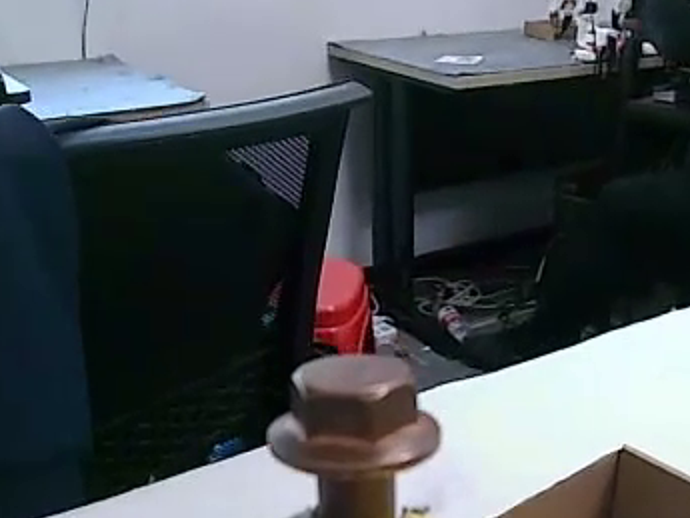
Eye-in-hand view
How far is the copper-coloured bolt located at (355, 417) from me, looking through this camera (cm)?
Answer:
It's roughly 11.6 centimeters from the lens.
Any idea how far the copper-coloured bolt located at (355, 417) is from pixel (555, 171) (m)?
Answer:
Approximately 2.869 meters.
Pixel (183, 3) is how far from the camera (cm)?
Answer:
It's about 239.7 centimeters away.
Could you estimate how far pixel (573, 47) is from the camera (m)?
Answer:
The depth is 2.486 meters.
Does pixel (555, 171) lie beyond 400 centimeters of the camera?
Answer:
nope
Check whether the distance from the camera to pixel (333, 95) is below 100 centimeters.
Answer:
yep
